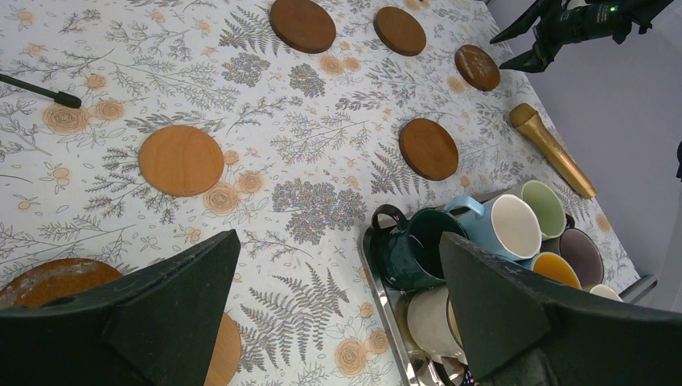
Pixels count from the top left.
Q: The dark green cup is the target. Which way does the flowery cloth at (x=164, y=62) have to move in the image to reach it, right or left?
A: Right.
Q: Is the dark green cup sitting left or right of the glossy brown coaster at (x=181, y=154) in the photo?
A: Right.
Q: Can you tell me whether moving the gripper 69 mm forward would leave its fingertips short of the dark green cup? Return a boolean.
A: True
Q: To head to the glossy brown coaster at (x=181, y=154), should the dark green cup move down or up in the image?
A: Up.
